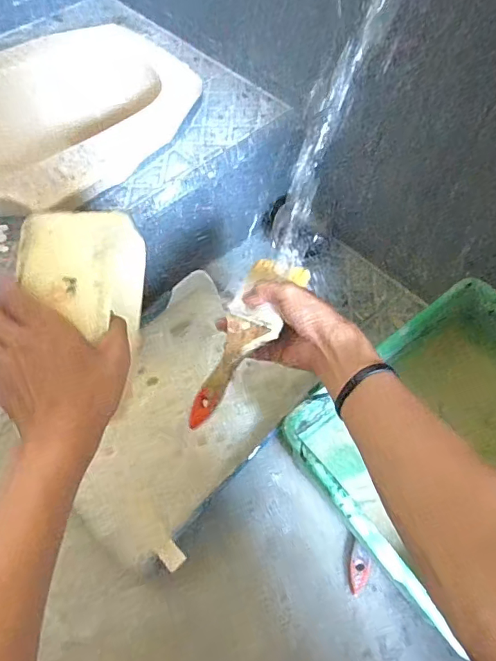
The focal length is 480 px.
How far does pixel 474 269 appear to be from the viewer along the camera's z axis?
0.707 metres

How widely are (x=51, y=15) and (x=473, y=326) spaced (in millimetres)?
1015

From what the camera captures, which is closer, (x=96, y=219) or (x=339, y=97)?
(x=96, y=219)

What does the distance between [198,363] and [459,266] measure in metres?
0.425

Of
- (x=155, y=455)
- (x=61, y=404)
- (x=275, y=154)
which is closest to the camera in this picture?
(x=61, y=404)

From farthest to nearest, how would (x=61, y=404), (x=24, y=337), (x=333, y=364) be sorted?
(x=333, y=364) > (x=24, y=337) > (x=61, y=404)

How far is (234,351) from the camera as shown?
53.2 centimetres

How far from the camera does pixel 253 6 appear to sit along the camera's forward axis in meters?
0.750

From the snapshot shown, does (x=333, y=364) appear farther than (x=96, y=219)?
Yes

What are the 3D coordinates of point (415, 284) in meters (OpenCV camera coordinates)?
(0.287, -0.079, 0.816)

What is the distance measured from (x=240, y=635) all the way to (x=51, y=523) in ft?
1.373

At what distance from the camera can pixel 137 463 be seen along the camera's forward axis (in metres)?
0.631

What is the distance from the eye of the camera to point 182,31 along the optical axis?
911 millimetres

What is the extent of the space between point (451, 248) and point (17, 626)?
27.54 inches

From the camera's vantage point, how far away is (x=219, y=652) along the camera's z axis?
581 millimetres

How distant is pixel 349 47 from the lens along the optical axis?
0.640 m

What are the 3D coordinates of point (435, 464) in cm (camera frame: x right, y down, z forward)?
(12.8, 9.2, 32.4)

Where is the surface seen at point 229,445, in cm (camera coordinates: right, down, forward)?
(-2.6, 15.8, 65.3)

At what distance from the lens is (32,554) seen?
25.9 centimetres

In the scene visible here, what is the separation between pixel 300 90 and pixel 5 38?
63.0cm

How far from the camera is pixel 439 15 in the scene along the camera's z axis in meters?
0.540

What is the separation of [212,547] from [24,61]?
0.835 metres

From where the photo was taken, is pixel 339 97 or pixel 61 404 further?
pixel 339 97
